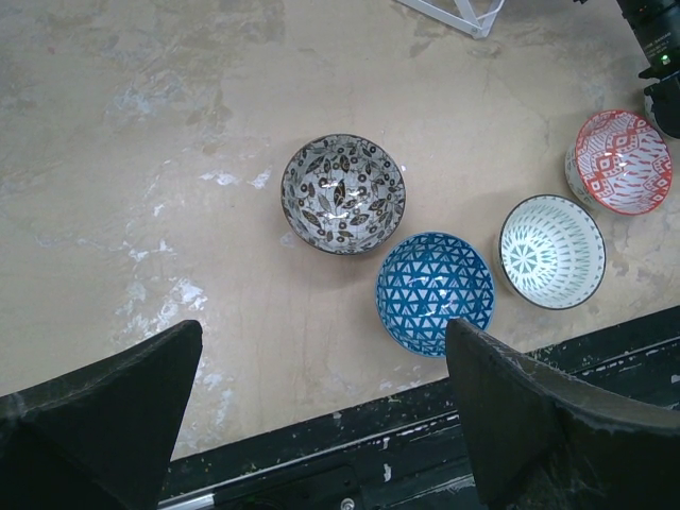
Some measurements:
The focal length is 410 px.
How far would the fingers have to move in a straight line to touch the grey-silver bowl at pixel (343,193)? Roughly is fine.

30cm.

